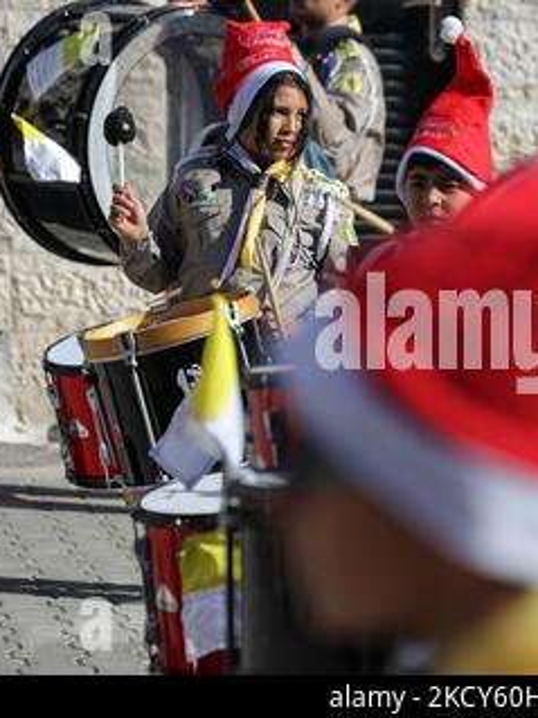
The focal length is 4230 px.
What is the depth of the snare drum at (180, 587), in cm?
830.4
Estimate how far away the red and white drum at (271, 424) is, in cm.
701.8
